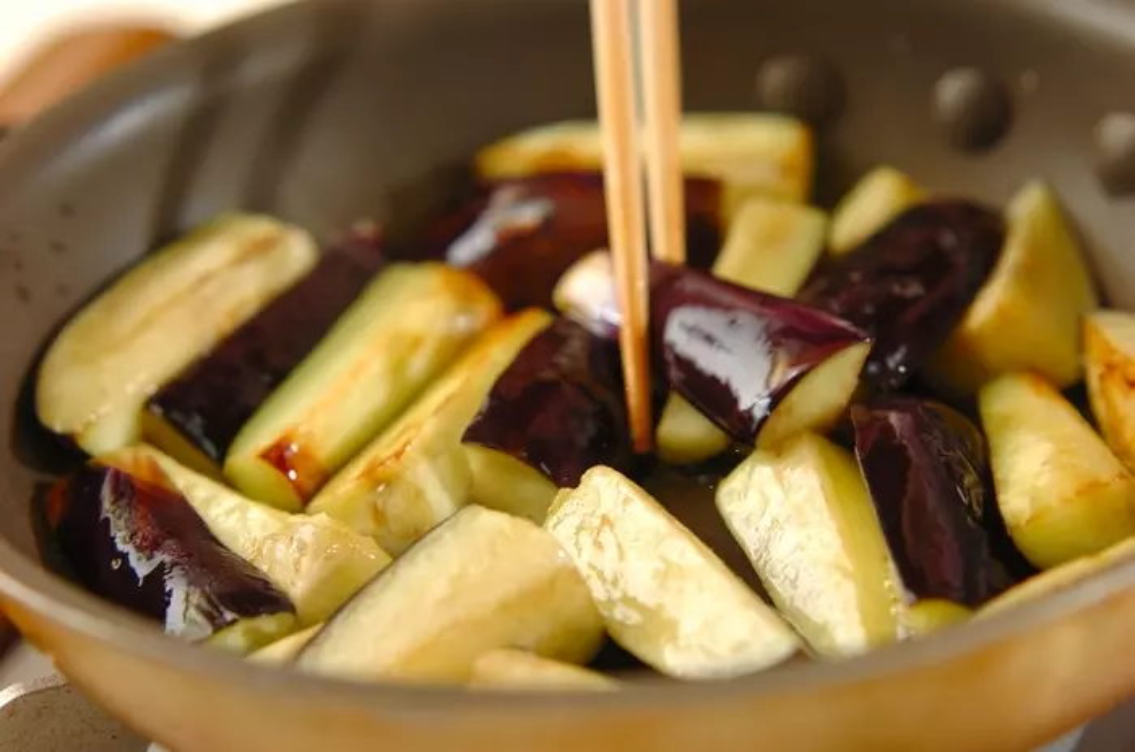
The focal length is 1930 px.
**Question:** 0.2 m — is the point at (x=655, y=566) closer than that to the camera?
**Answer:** Nope.

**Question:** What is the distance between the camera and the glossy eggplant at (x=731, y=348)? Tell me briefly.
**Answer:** About 0.37 m.

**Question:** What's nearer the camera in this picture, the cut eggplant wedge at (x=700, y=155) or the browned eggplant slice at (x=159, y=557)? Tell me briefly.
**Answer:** Going with the browned eggplant slice.

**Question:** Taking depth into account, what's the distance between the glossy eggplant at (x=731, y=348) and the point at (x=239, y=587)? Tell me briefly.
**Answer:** Best guess: 0.10 m.

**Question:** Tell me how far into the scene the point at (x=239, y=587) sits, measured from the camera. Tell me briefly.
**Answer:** Around 0.35 m.

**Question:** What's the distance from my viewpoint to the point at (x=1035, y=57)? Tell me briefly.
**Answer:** 0.43 m, roughly.

